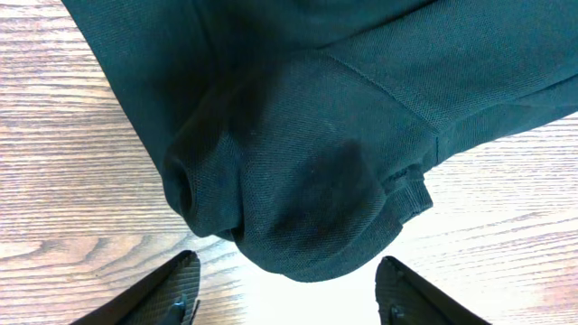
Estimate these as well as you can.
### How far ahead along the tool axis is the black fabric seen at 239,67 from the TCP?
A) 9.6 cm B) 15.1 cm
A

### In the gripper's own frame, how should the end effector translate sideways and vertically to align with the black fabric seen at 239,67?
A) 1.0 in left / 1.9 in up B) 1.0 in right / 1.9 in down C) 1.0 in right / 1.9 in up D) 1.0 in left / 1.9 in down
A

